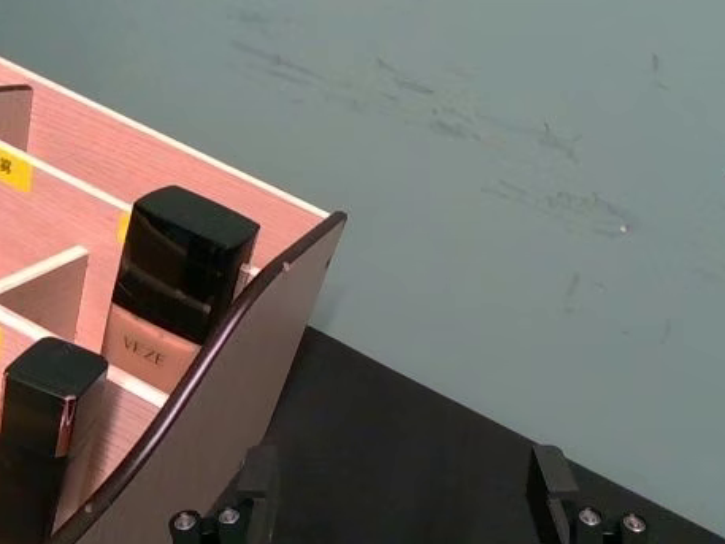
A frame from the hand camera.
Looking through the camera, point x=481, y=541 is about 13 inches away.
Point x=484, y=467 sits 15 inches from the camera.
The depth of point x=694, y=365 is 15 inches.
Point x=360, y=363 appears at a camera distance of 17 inches.
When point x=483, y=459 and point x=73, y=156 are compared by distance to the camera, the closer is point x=73, y=156.
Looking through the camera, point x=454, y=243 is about 16 inches away.
